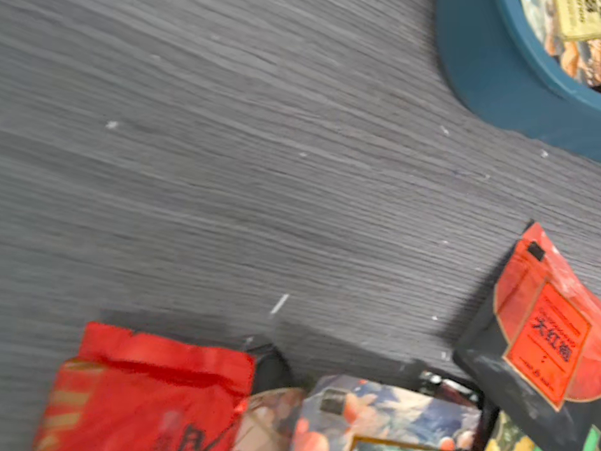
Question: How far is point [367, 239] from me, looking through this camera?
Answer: 18.1 cm

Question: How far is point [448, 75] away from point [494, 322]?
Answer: 10.4 cm

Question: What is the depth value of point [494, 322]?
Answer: 17.5 cm

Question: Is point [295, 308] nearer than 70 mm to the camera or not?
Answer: no

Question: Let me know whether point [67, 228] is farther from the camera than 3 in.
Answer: yes

